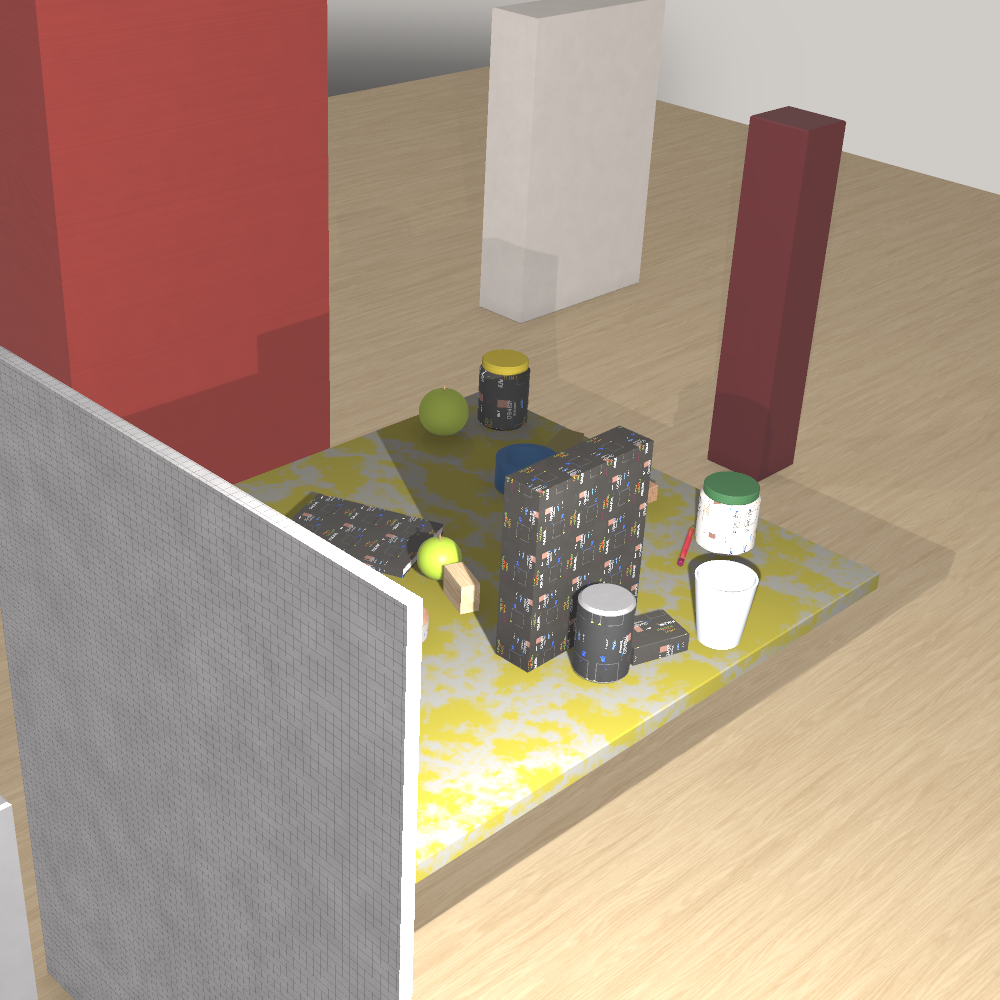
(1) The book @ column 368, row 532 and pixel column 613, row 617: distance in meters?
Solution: It comes to 0.48m.
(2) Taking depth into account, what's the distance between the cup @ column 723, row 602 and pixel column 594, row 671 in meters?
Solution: I'd say 0.20m.
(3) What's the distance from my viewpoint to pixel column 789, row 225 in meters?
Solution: 3.81m, roughly.
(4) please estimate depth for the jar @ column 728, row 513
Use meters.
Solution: About 2.24m.
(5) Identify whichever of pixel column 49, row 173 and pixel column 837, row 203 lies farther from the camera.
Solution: The more distant is pixel column 837, row 203.
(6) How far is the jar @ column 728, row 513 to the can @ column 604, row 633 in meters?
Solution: It's about 0.39m.
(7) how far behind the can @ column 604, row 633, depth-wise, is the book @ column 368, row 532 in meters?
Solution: 0.32m behind.
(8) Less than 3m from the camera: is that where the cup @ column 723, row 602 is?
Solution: Yes
